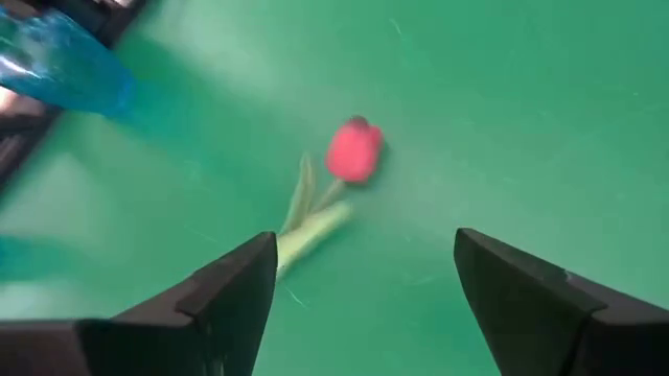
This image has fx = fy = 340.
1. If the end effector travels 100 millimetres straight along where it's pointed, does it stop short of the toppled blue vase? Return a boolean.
True
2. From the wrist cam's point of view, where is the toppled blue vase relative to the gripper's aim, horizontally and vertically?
Left by 250 millimetres, then up by 47 millimetres
